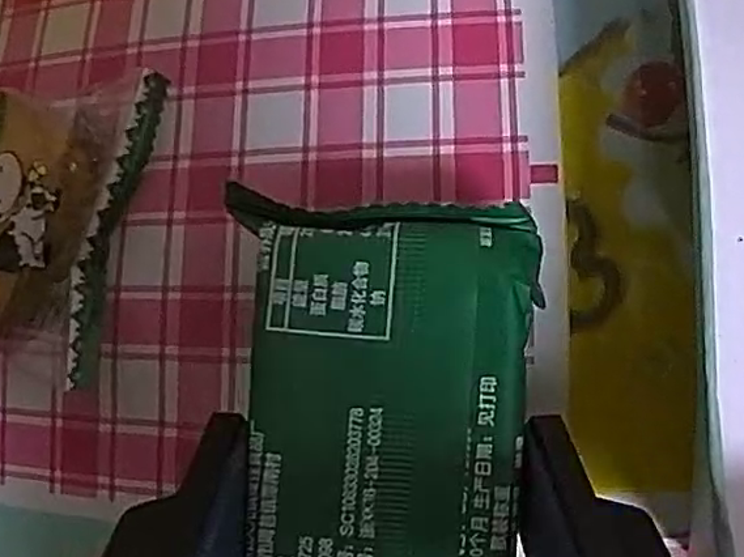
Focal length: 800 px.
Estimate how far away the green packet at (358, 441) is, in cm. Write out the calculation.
Real size ~ 3.9 cm
Endpoints: (249, 434), (522, 452)
Size in the image = sqrt((522 - 249)**2 + (452 - 434)**2) = 274 px
Depth = focal length * real size / size in the image = 800 * 3.9 / 274 = 11.4 cm
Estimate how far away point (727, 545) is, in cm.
9.7
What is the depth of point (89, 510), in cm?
14.5
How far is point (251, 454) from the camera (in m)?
0.112
